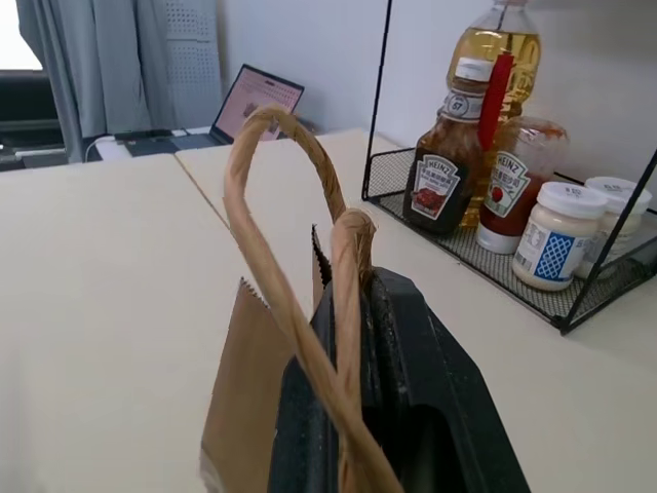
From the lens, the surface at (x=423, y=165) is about 45.1 centimetres away.
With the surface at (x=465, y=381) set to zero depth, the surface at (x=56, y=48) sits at 129.1 centimetres.
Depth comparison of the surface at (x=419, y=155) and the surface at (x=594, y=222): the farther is the surface at (x=419, y=155).
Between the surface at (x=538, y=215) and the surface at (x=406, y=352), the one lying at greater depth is the surface at (x=538, y=215).
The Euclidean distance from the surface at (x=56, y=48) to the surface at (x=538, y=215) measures 160.6 centimetres.
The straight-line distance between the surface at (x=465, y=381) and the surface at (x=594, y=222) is 37.1 centimetres.
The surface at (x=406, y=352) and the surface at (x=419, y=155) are 41.6 centimetres apart.
